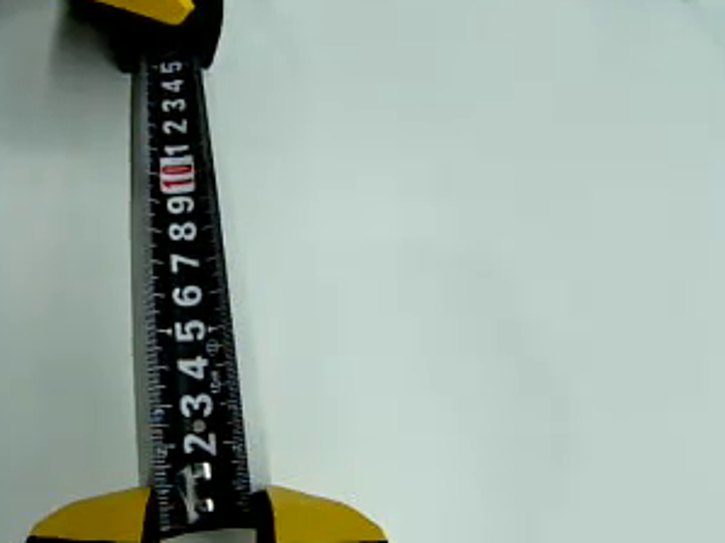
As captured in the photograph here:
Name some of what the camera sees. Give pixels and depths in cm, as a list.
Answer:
- blade [178,275]: 12.5 cm

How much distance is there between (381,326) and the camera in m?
0.157

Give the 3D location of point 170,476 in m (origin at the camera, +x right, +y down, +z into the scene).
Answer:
(-0.041, 0.048, 0.105)

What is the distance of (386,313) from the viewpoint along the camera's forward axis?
0.522 feet

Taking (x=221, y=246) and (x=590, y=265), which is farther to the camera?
(x=590, y=265)

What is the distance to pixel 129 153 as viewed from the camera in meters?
0.155

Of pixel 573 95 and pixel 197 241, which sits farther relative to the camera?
pixel 573 95

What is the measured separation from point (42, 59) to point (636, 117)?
0.932ft

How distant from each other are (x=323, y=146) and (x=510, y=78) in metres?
0.103

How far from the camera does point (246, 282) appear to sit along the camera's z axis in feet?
0.492

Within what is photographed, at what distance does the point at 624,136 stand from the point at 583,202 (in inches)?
2.36

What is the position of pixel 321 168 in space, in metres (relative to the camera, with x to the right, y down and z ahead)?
(-0.013, -0.035, 0.172)

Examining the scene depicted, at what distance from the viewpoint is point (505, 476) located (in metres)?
0.151

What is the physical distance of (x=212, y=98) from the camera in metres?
0.172

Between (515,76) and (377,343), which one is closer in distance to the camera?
(377,343)

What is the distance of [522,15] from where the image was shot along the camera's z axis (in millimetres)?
244

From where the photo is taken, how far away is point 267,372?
0.142m

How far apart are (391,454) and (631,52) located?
272 millimetres
